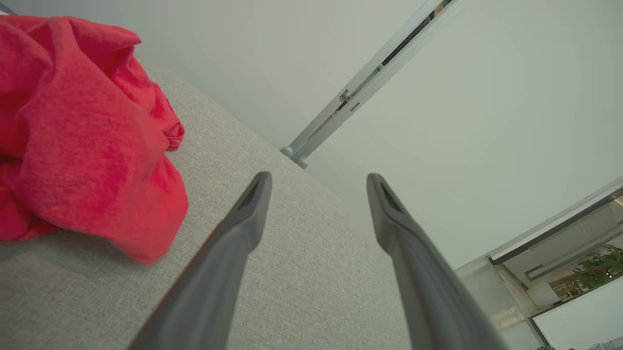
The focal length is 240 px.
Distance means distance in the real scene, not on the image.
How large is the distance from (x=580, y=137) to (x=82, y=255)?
49.36 inches

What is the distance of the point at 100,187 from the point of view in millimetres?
136

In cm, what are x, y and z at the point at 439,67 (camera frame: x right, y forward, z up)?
(36.1, 67.1, 28.0)

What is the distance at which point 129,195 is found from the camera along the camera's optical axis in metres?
0.144

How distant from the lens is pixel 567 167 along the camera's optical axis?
838mm

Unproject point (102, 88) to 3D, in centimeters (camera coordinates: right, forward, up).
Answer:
(-12.5, 13.6, 4.6)

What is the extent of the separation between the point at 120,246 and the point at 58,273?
0.150ft

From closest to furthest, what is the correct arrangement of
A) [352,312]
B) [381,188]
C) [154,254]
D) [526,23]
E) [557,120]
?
[381,188], [154,254], [352,312], [526,23], [557,120]

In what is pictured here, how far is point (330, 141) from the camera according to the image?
0.801 m

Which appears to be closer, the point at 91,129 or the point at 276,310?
the point at 91,129

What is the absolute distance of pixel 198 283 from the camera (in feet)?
0.191

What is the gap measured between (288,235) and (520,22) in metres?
0.802

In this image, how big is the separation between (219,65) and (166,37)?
0.155 meters

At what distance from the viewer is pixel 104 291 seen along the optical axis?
0.153 metres

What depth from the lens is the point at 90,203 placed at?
13.3cm

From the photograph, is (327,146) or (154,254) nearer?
(154,254)

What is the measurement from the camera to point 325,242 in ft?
1.166
